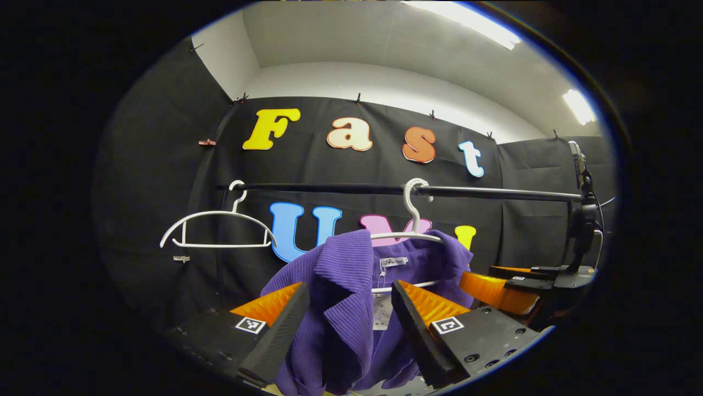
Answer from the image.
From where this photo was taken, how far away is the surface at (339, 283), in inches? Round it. 6 inches
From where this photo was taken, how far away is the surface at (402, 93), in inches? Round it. 55 inches
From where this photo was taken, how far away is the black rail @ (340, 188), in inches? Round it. 11 inches
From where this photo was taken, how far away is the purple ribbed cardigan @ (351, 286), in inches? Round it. 6 inches
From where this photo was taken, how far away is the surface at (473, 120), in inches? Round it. 48 inches
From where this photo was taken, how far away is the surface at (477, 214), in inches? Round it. 29 inches
